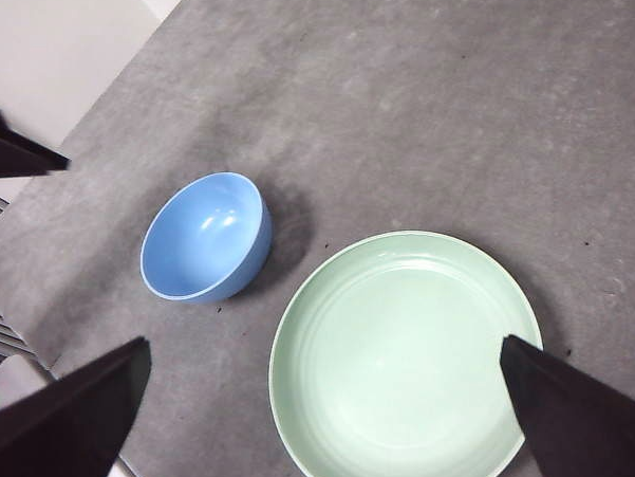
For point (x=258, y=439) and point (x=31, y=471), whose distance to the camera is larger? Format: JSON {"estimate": "point (x=258, y=439)"}
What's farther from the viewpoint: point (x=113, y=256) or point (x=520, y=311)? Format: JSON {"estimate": "point (x=113, y=256)"}
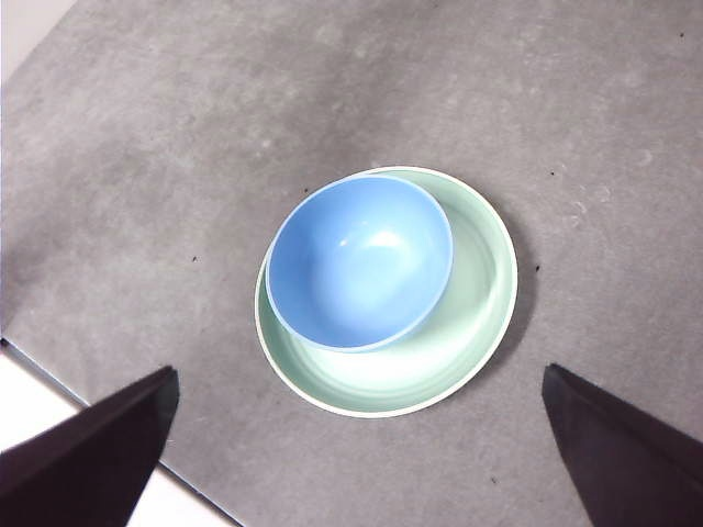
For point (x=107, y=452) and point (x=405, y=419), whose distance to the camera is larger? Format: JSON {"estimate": "point (x=405, y=419)"}
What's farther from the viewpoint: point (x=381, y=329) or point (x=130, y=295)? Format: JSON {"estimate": "point (x=130, y=295)"}
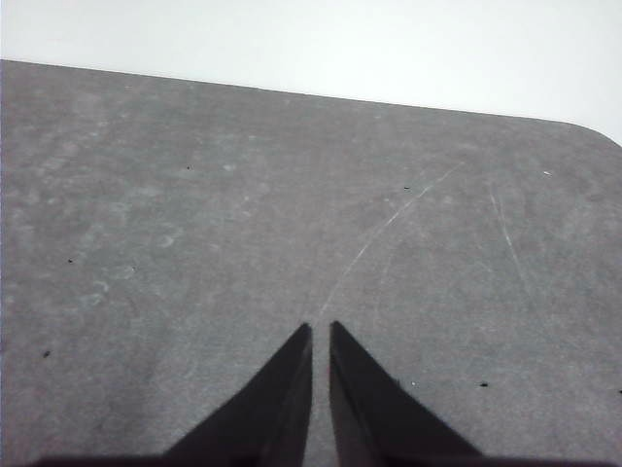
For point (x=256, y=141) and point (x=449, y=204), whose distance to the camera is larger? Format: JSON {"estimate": "point (x=256, y=141)"}
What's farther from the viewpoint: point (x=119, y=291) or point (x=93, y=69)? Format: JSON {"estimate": "point (x=93, y=69)"}
